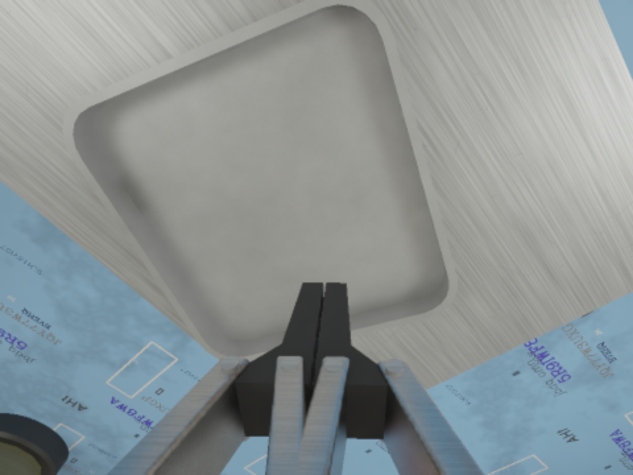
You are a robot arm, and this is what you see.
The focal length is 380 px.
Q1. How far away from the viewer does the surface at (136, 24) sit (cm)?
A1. 21.4 cm

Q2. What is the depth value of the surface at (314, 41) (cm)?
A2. 20.3 cm

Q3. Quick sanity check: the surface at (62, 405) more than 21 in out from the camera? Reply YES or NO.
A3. NO

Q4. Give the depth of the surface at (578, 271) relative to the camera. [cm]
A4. 24.8 cm

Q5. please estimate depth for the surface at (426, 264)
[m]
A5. 0.257 m

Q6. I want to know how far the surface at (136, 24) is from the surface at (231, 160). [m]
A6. 0.086 m

